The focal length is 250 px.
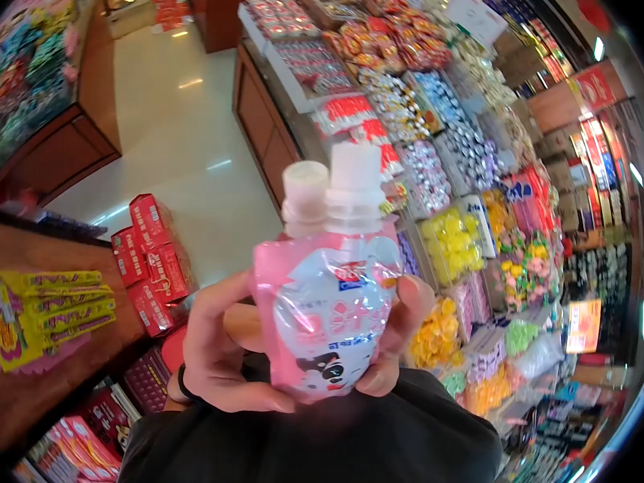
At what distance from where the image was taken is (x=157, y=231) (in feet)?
3.139

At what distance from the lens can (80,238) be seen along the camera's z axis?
2.401ft

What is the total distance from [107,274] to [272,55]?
3.920 ft

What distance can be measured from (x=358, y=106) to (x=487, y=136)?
691 millimetres

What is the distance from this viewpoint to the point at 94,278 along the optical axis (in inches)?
22.52

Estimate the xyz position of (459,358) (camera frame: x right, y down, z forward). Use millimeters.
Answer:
(611, 515, 876)

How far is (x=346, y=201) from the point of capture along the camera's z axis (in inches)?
2.88

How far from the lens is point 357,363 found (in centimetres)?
10.0

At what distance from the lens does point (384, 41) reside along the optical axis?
0.711m

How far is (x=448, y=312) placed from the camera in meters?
0.876

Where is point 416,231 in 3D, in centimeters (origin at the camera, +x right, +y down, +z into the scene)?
(38.8, -3.8, 96.3)

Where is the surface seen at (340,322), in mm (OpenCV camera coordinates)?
(7, 29, 85)

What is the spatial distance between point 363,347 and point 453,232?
0.947m

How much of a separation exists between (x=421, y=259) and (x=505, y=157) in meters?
0.625

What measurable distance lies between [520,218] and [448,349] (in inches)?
27.76

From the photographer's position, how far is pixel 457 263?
0.887 metres

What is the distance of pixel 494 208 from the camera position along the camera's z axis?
0.878 metres
